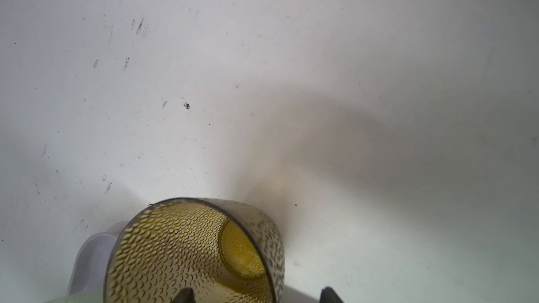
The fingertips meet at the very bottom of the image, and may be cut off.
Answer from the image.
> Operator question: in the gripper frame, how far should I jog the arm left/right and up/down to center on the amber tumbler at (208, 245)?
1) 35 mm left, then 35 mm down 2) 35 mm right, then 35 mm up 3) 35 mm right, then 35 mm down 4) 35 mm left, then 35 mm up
1)
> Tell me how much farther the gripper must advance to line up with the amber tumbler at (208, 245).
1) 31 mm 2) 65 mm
2)
